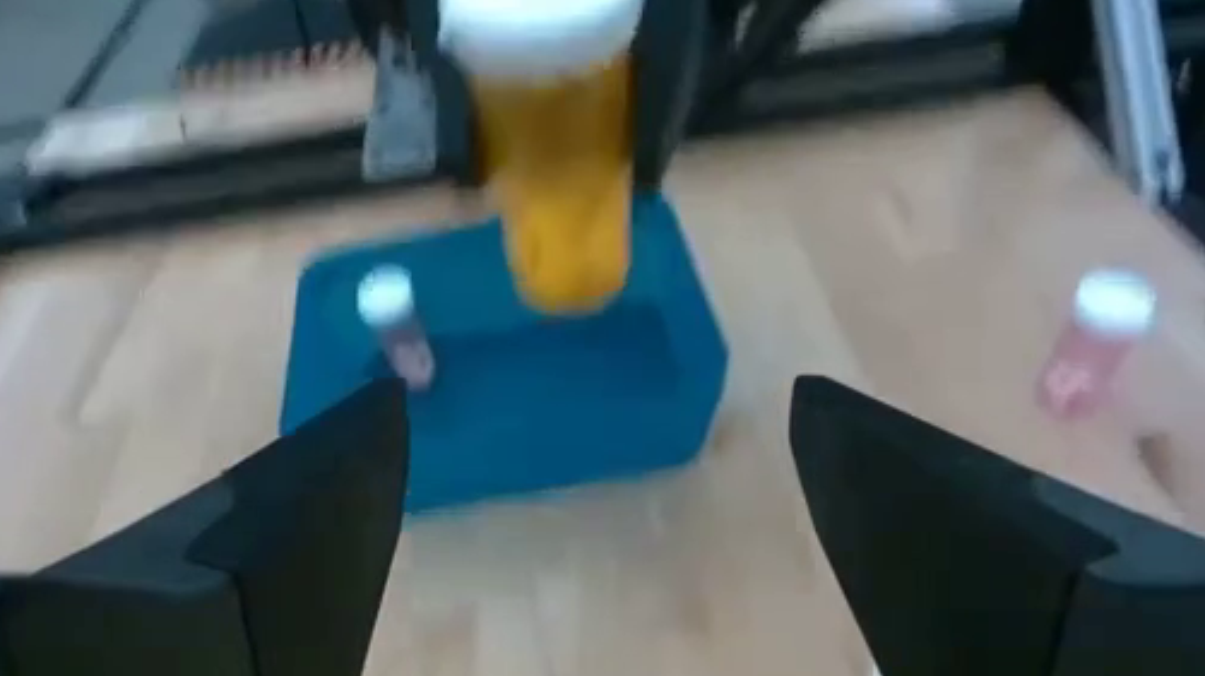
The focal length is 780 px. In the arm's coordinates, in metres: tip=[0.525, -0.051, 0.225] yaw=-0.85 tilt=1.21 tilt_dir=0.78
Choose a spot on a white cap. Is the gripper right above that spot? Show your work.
White cap: pixel (539, 3)
Spot straight below the gripper: below the image
Offset right in the image ~ -0.002 m
Offset up in the image ~ 0.027 m
Image right, in the arm's axes = (cos(yaw), sin(yaw)) = (cos(-0.85), sin(-0.85)) = (0.660, -0.751)
Image up, in the arm's axes = (-sin(yaw), cos(yaw)) = (0.751, 0.660)
Move = offset right * image right + offset up * image up = -0.002 * (0.660, -0.751) + 0.027 * (0.751, 0.660) = (0.019, 0.019) m
Goal = tip + move = (0.525, -0.051) + (0.019, 0.019) = (0.544, -0.032) m
Distance to move = sqrt(0.019**2 + 0.019**2) = 0.027 m
Lined up (within 0.02 m)? 0.027 >= 0.02, so no
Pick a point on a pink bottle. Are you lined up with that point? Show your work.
Pink bottle: pixel (1112, 304)
Spot straight below the gripper: below the image
Offset right in the image ~ 0.196 m
Offset up in the image ~ 0.154 m
Image right, in the arm's axes = (cos(yaw), sin(yaw)) = (cos(-0.85), sin(-0.85)) = (0.660, -0.751)
Image up, in the arm's axes = (-sin(yaw), cos(yaw)) = (0.751, 0.660)
Move = offset right * image right + offset up * image up = 0.196 * (0.660, -0.751) + 0.154 * (0.751, 0.660) = (0.245, -0.046) m
Goal = tip + move = (0.525, -0.051) + (0.245, -0.046) = (0.770, -0.097) m
Distance to move = sqrt(0.245**2 + (-0.046)**2) = 0.249 m
Lined up (within 0.02 m)? 0.249 >= 0.02, so no
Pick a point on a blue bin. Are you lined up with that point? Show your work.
Blue bin: pixel (530, 369)
Spot straight below the gripper: below the image
Offset right in the image ~ -0.045 m
Offset up in the image ~ 0.205 m
Image right, in the arm's axes = (cos(yaw), sin(yaw)) = (cos(-0.85), sin(-0.85)) = (0.660, -0.751)
Image up, in the arm's axes = (-sin(yaw), cos(yaw)) = (0.751, 0.660)
Move = offset right * image right + offset up * image up = -0.045 * (0.660, -0.751) + 0.205 * (0.751, 0.660) = (0.124, 0.169) m
Goal = tip + move = (0.525, -0.051) + (0.124, 0.169) = (0.649, 0.118) m
Distance to move = sqrt(0.124**2 + 0.169**2) = 0.210 m
Lined up (within 0.02 m)? 0.210 >= 0.02, so no
